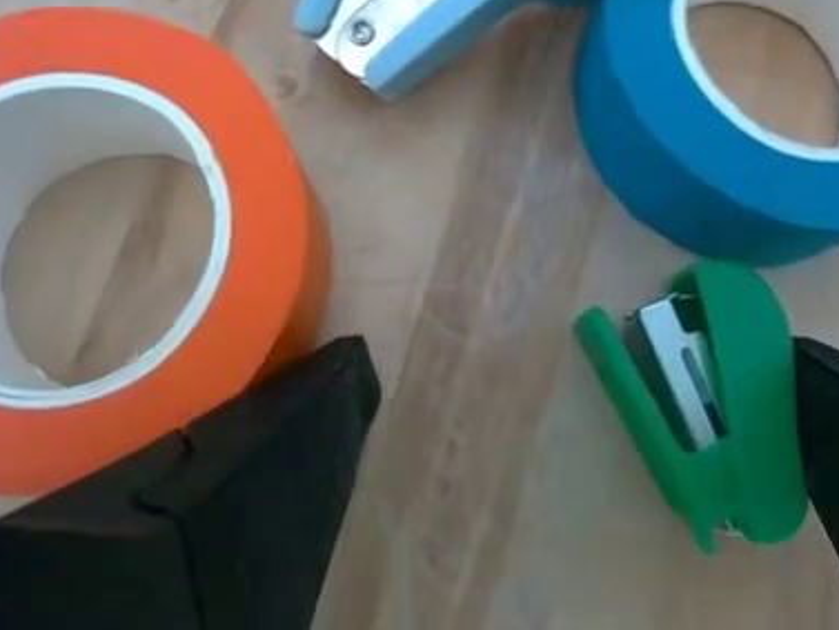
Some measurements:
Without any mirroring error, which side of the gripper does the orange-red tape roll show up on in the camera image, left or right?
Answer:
left
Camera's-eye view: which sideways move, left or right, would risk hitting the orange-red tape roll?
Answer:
left
